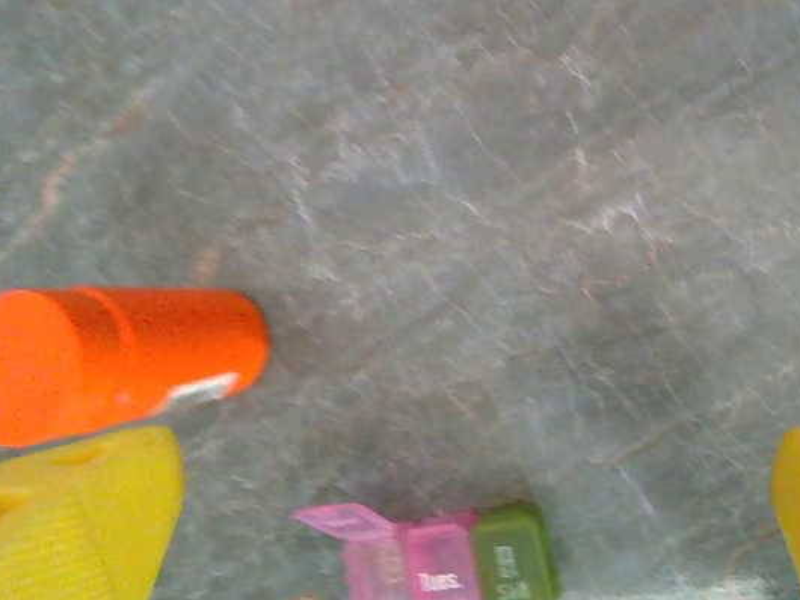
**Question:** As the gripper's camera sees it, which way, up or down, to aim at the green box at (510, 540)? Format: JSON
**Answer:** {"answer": "down"}

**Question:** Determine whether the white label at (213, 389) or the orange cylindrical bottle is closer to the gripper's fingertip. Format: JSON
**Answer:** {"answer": "orange cylindrical bottle"}

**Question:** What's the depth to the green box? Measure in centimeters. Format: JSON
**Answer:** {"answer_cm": 23.1}

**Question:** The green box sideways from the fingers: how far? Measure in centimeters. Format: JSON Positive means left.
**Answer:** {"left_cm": -1.3}

